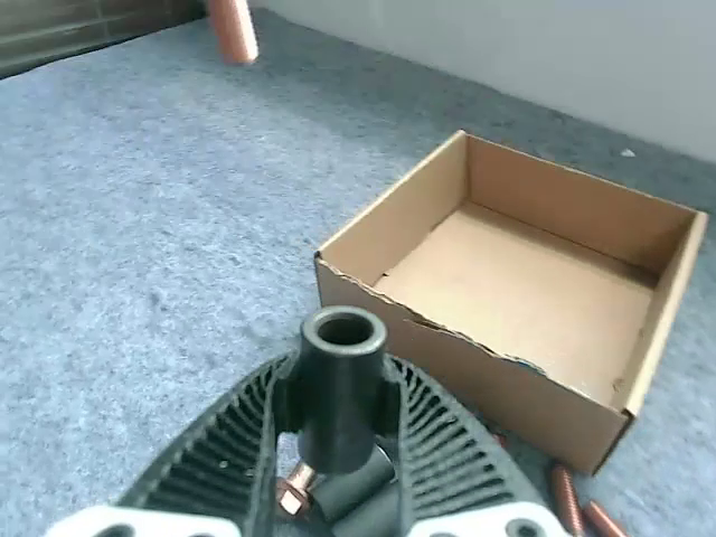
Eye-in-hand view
the box at (493,380) vs the black sleeve at (337,380) depth delta:
115 mm
point (53,417) camera depth:
241 mm
distance camera to point (576,464):
217 mm
real distance the black sleeve at (337,380) to the box at (493,380):
133 mm
point (641,103) distance from viewpoint:
416 mm
estimated depth of point (632,248):
321 mm
point (686,56) distance from viewpoint:
377 mm
